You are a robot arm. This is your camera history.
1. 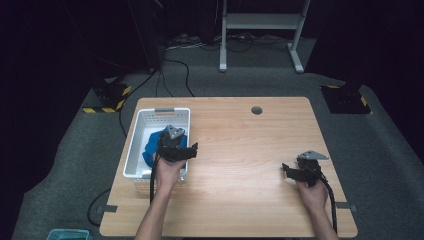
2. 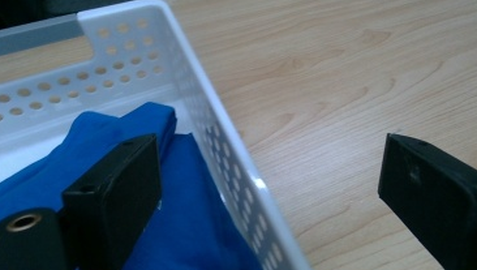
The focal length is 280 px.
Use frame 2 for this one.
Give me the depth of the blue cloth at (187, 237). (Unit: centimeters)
around 16.9 cm
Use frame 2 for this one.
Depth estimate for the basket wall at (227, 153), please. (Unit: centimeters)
around 16.0 cm
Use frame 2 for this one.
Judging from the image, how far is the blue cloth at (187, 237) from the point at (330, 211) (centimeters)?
around 10.6 cm
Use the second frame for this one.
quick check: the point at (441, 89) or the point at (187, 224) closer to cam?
the point at (187, 224)
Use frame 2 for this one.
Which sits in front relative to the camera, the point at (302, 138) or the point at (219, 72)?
the point at (302, 138)
